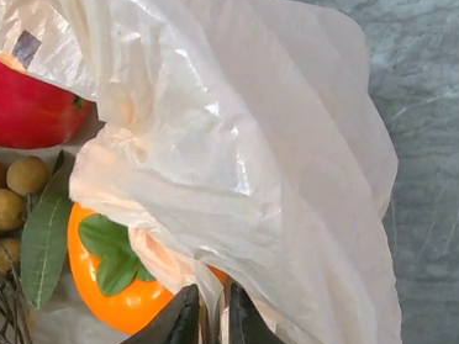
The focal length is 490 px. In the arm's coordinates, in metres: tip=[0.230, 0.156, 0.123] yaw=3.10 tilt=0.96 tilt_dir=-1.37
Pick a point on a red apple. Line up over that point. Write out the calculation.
Red apple: at (1, 105)
Where the gripper would land: (212, 299)
Offset right in the picture ≈ -0.134 m
Offset up in the picture ≈ 0.090 m
Picture right, in the arm's axes = (cos(yaw), sin(yaw)) = (cos(3.10), sin(3.10)) = (-0.999, 0.042)
Picture up, in the arm's axes = (-sin(yaw), cos(yaw)) = (-0.042, -0.999)
Move = offset right * picture right + offset up * picture up = -0.134 * (-0.999, 0.042) + 0.090 * (-0.042, -0.999) = (0.130, -0.096) m
New position = tip + move = (0.230, 0.156) + (0.130, -0.096) = (0.360, 0.060) m
Distance to move = sqrt(0.130^2 + (-0.096)^2) = 0.162 m
Lined up to begin with (within 0.02 m)? 0.162 >= 0.02, so no
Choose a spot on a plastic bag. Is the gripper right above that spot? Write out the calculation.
Plastic bag: at (242, 155)
Where the gripper would land: (212, 299)
Offset right in the picture ≈ 0.018 m
Offset up in the picture ≈ 0.037 m
Picture right, in the arm's axes = (cos(yaw), sin(yaw)) = (cos(3.10), sin(3.10)) = (-0.999, 0.042)
Picture up, in the arm's axes = (-sin(yaw), cos(yaw)) = (-0.042, -0.999)
Move = offset right * picture right + offset up * picture up = 0.018 * (-0.999, 0.042) + 0.037 * (-0.042, -0.999) = (-0.020, -0.036) m
New position = tip + move = (0.230, 0.156) + (-0.020, -0.036) = (0.210, 0.120) m
Distance to move = sqrt((-0.020)^2 + (-0.036)^2) = 0.041 m
Lined up (within 0.02 m)? 0.041 >= 0.02, so no
